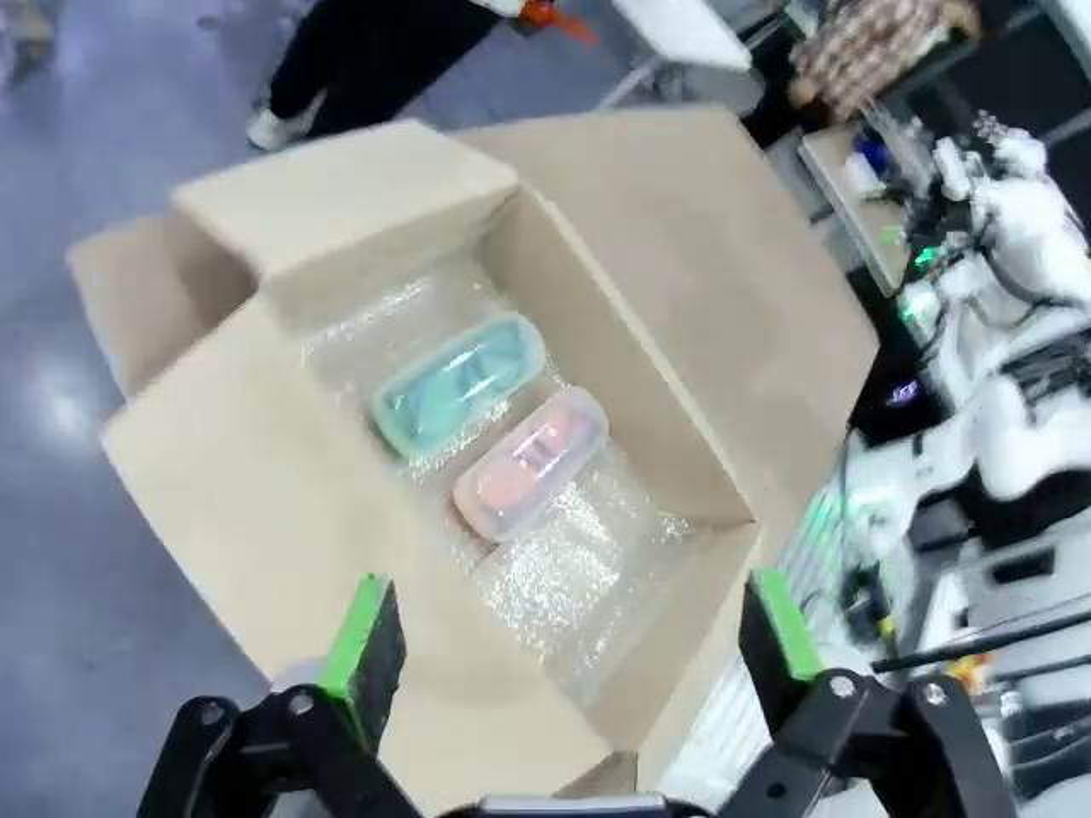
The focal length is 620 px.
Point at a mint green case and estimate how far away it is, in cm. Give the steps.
Location: (457, 385)
Edge pixels: (437, 351), (484, 420)
Size in pixels = sqrt((484 - 437)^2 + (420 - 351)^2) = 83 px
Real size: about 6.4 cm
Depth = focal length * real size / size in pixels = 620 * 6.4 / 83 = 47.8 cm
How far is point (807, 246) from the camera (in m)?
1.09
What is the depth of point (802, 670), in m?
0.10
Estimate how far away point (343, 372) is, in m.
0.44
